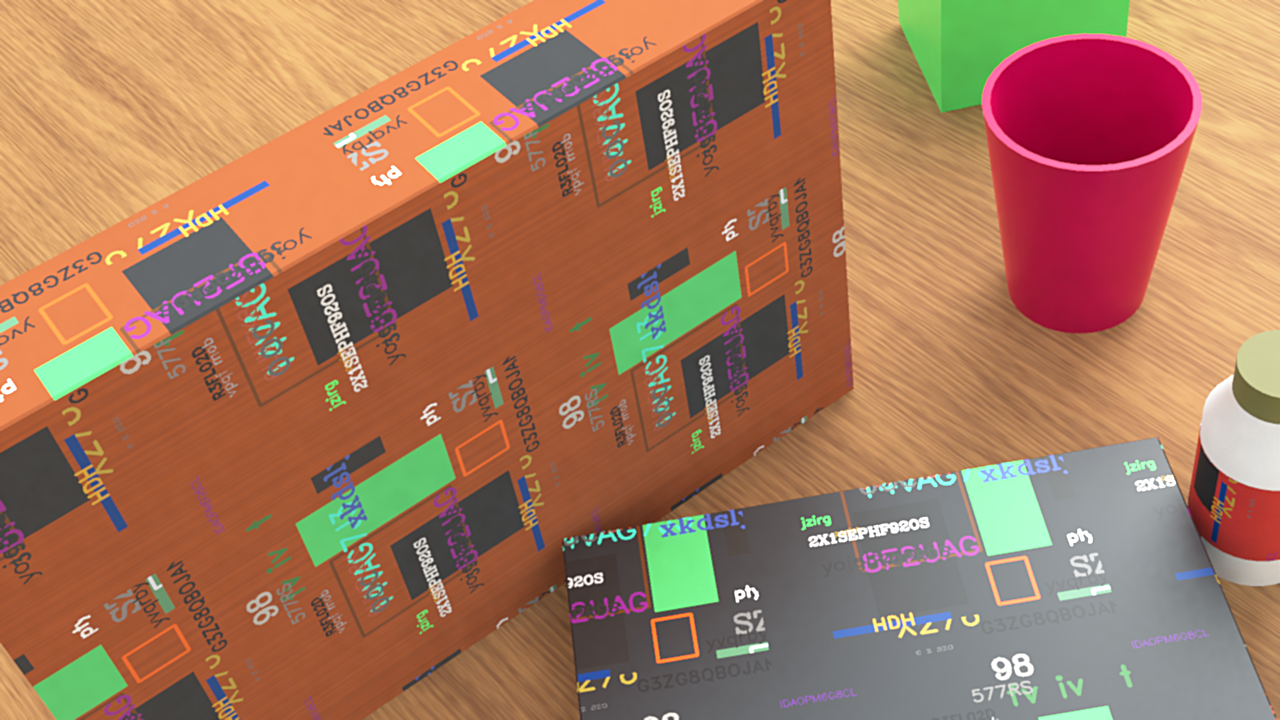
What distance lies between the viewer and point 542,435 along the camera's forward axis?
1.936 feet

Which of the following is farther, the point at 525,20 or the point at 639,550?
the point at 639,550

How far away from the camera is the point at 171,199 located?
0.506m

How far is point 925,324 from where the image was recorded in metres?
0.713

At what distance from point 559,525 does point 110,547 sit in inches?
6.99

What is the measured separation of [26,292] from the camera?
1.598ft

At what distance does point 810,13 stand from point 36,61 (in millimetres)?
536

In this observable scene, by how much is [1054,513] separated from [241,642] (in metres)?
0.283

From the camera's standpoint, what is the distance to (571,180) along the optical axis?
0.529m

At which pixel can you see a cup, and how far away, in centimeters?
(1086, 212), 63.8 centimeters

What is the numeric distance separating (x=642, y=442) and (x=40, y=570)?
0.223 m

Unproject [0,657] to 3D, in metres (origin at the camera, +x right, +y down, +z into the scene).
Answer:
(-0.246, 0.114, 0.660)

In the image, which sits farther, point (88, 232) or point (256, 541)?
point (88, 232)

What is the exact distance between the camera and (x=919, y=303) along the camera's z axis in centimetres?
72.2

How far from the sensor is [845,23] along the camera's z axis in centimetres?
85.6

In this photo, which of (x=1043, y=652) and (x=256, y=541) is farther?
(x=1043, y=652)

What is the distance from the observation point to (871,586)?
59.7 centimetres

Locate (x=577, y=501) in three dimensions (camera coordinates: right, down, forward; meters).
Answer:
(-0.023, 0.051, 0.624)
